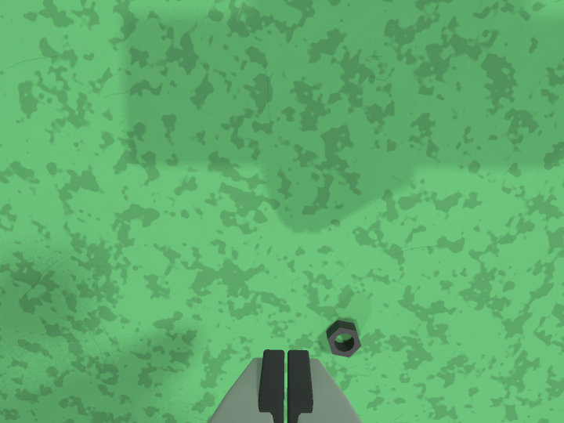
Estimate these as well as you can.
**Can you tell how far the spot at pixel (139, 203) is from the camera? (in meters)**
~0.162 m

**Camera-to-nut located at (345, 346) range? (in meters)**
~0.171 m

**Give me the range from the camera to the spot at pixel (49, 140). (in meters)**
~0.156 m

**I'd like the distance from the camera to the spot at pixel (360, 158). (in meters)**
~0.156 m

